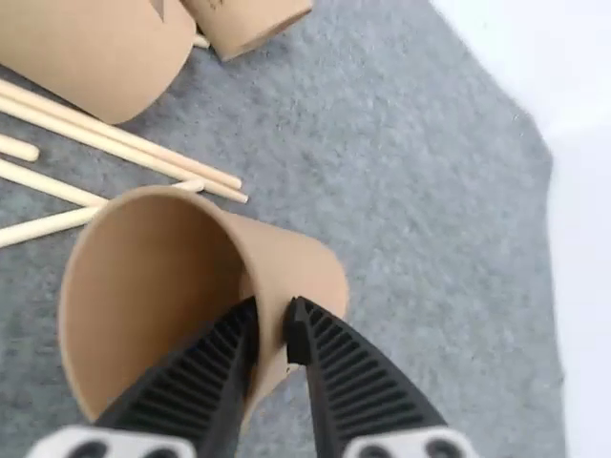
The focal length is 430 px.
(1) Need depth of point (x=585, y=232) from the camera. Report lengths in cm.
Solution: 43.5 centimetres
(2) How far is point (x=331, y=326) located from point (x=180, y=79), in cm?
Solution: 15.3 centimetres
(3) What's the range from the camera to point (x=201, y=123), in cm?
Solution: 21.0 centimetres
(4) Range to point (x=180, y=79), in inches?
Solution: 8.2 inches
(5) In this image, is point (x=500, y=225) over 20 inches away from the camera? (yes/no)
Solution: no
